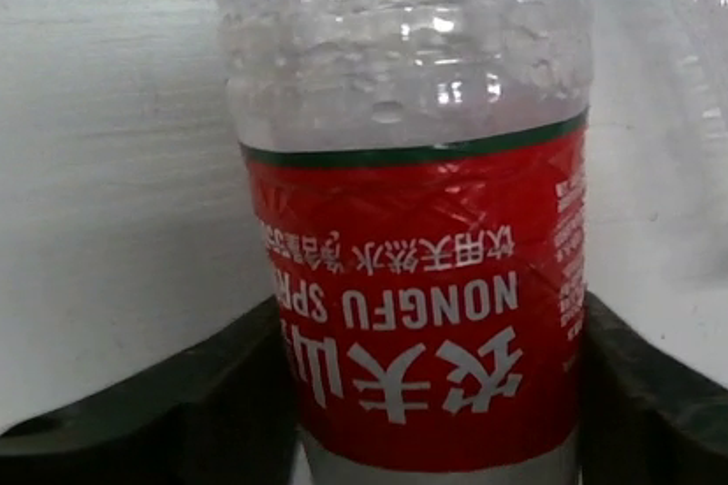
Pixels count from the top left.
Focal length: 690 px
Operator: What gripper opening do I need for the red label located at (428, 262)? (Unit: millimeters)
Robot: Best guess: 49 millimeters.
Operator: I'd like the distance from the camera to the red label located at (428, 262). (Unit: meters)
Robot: Depth: 0.095 meters.
